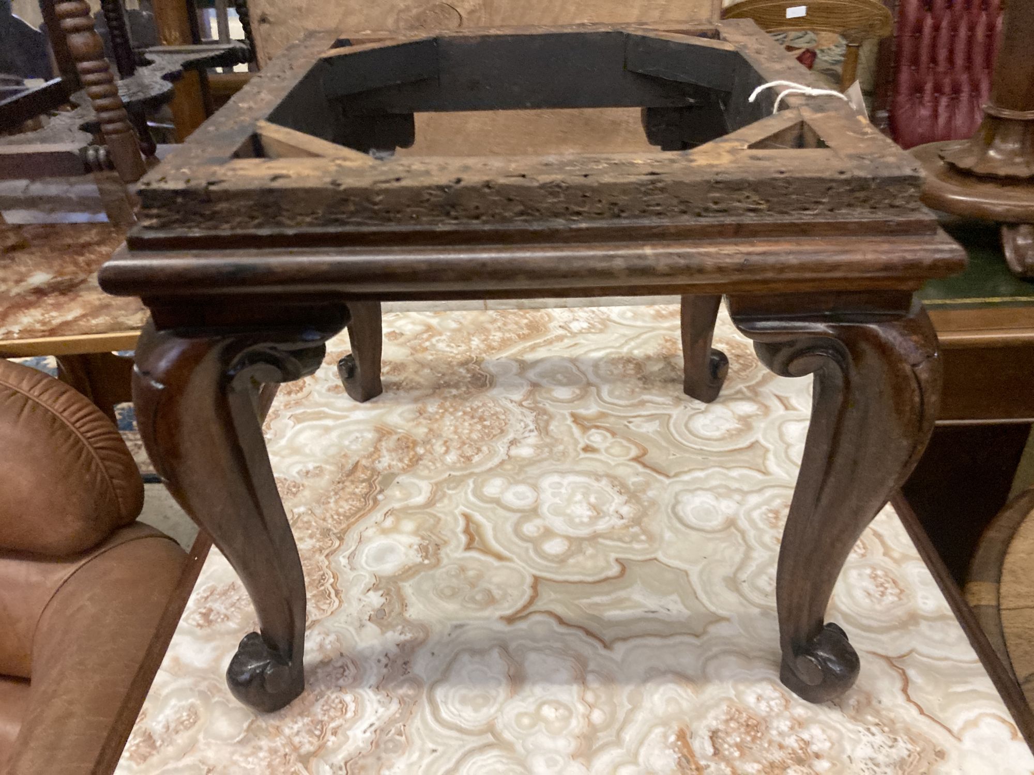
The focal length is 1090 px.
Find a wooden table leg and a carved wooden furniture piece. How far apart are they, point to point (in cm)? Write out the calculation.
Wooden table leg: pixel (841, 461), depth ≈ 76.2 cm
Carved wooden furniture piece: pixel (534, 230), depth ≈ 68.7 cm
Offset across the image ≈ 26.3 cm
Depth offset = 76.2 − 68.7 = 7.5 cm
Distance = √(offset across the image² + depth offset²) = √(26.3² + 7.5²) = 27.3 cm
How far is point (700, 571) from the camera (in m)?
1.036
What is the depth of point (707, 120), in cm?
103.0
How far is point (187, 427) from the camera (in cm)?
72.9
